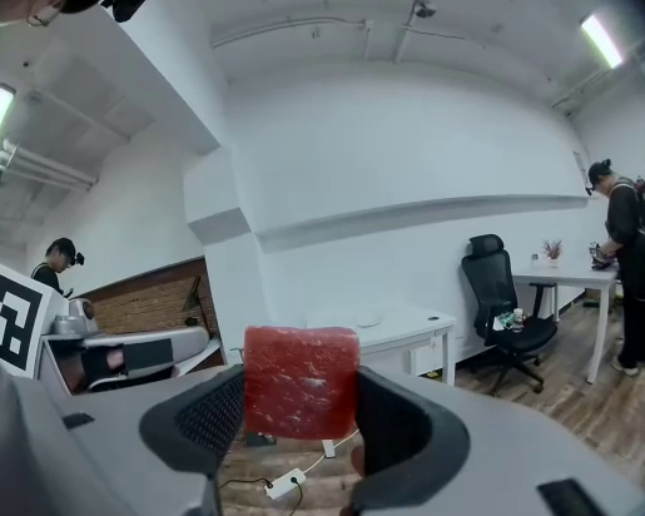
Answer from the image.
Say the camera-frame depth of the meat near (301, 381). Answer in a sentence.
From the viewpoint of this photo, the meat near (301, 381) is 8 cm away.
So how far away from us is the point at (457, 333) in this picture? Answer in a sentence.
In camera coordinates, the point at (457, 333) has a depth of 139 cm.
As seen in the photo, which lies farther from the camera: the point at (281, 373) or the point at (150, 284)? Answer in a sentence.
Between the point at (150, 284) and the point at (281, 373), the one that lies farther from the camera is the point at (150, 284).
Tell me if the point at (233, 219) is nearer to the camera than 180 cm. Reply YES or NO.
YES
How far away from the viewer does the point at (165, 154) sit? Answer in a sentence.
From where the picture was taken, the point at (165, 154) is about 132 cm away.
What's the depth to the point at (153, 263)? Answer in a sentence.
The point at (153, 263) appears at a camera distance of 126 cm.
